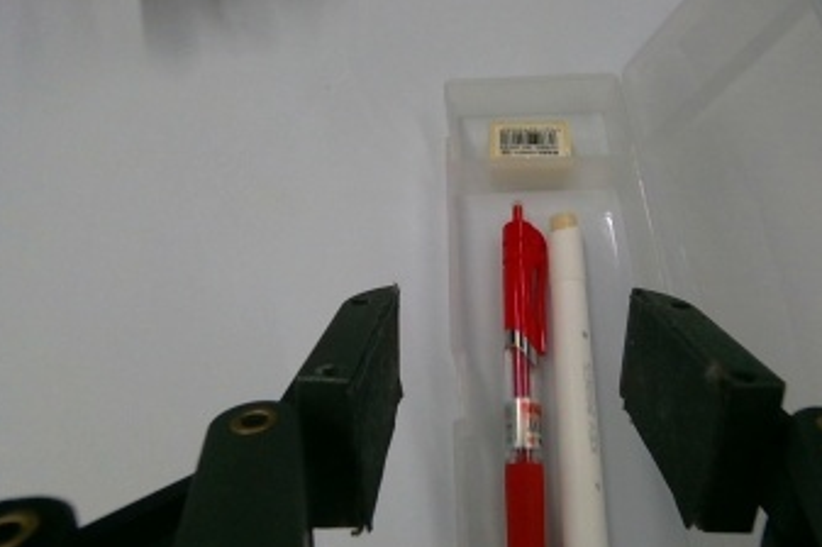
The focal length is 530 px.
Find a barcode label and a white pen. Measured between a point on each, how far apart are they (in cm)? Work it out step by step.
Barcode label: pixel (520, 140), depth: about 21.0 cm
White pen: pixel (581, 484), depth: about 15.7 cm
Gap in the image plane: about 11.7 cm
Depth gap = 21.0 - 15.7 = 5.3 cm
Distance = sqrt(gap in the image plane^2 + depth gap^2) = sqrt(11.7^2 + 5.3^2) = 12.8 cm
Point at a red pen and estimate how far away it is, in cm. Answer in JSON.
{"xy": [523, 240], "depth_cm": 19.4}
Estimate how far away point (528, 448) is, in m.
0.162
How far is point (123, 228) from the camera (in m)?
0.214
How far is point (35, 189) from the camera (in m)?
0.223
